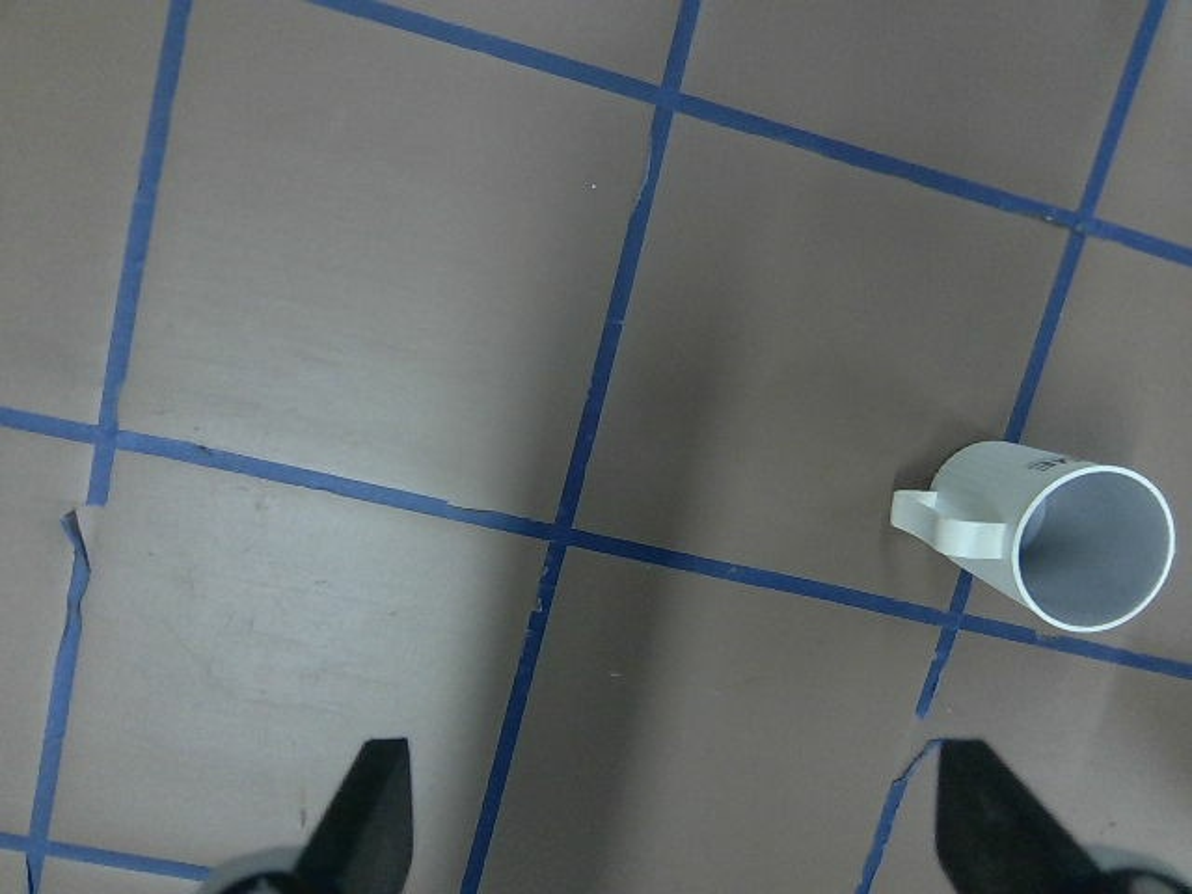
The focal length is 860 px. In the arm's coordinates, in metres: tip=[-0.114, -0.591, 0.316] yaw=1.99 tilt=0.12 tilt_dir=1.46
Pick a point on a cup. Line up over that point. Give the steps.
Cup: at (1070, 535)
Going straight down, the gripper lands at: (564, 460)
Gap right in the image ≈ 0.282 m
Gap up in the image ≈ -0.045 m
Image right, in the arm's axes = (cos(yaw), sin(yaw)) = (cos(1.99), sin(1.99)) = (-0.407, 0.913)
Image up, in the arm's axes = (-sin(yaw), cos(yaw)) = (-0.913, -0.407)
Move = gap right · image right + gap up · image up = 0.282 · (-0.407, 0.913) + (-0.045) · (-0.913, -0.407) = (-0.074, 0.276) m
New position = tip + move = (-0.114, -0.591) + (-0.074, 0.276) = (-0.188, -0.315) m
Distance to move = √((-0.074)² + 0.276²) = 0.286 m
Already lined up (within 0.02 m)? 0.286 ≥ 0.02, so no
